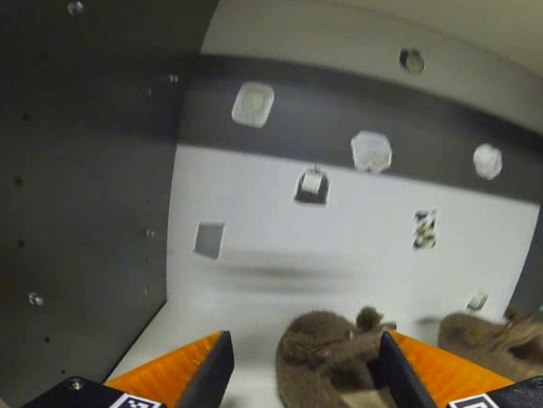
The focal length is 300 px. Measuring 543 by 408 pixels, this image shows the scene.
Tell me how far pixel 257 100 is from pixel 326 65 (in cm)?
8.2

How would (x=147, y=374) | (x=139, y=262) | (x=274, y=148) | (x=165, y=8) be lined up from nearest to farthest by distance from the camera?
(x=147, y=374), (x=165, y=8), (x=139, y=262), (x=274, y=148)

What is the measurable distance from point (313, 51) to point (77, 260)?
0.966 feet

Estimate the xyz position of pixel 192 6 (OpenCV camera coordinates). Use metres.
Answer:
(-0.081, -0.208, 0.214)

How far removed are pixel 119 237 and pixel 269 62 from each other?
23.2 centimetres

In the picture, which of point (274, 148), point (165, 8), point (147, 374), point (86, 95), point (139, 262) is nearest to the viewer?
point (147, 374)

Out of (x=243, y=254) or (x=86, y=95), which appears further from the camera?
(x=243, y=254)

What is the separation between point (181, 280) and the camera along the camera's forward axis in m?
0.326

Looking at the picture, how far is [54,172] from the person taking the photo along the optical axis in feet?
0.402

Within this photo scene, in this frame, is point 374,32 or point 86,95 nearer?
point 86,95

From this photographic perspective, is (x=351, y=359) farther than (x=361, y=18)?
No

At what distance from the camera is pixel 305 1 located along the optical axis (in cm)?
25.8

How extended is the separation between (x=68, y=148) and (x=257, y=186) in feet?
0.644

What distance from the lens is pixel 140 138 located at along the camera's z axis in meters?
0.215

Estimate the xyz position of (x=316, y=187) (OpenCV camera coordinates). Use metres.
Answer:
(0.046, -0.019, 0.297)

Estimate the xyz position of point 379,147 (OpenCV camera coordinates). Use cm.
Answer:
(10.9, -6.7, 28.4)

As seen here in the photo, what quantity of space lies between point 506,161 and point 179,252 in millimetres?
409

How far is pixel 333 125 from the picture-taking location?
28.3 centimetres

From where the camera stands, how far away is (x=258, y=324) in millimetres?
312

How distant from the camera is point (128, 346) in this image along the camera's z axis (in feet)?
0.725

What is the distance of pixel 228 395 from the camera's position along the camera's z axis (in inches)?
7.27

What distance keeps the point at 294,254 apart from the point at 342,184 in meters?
0.099

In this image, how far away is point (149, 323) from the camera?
27.2 cm
